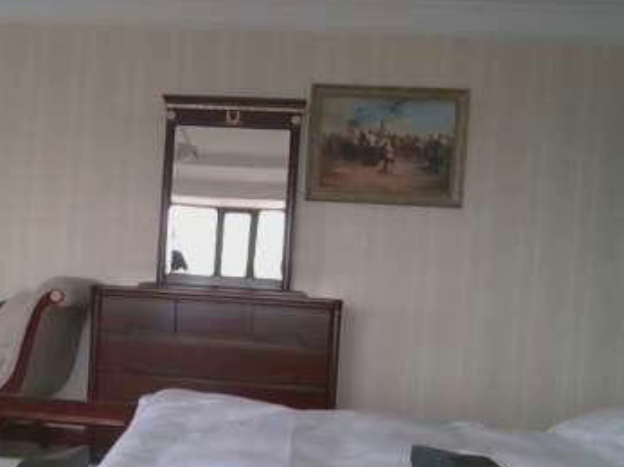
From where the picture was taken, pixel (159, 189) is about 3.72m away.
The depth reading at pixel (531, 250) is 3.81m.
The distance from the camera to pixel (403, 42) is 3.86m.
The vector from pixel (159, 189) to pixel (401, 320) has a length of 1.44m.
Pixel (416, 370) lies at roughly 3.72m from the camera.
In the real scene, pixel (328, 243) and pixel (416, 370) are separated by 0.80m, point to point.
